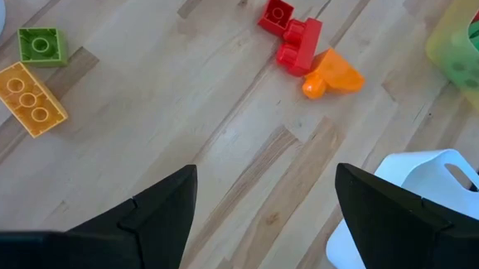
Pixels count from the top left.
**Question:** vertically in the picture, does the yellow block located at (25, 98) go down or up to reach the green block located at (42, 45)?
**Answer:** up

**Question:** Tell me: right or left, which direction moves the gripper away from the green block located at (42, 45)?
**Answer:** right

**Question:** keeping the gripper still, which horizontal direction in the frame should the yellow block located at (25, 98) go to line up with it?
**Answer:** right

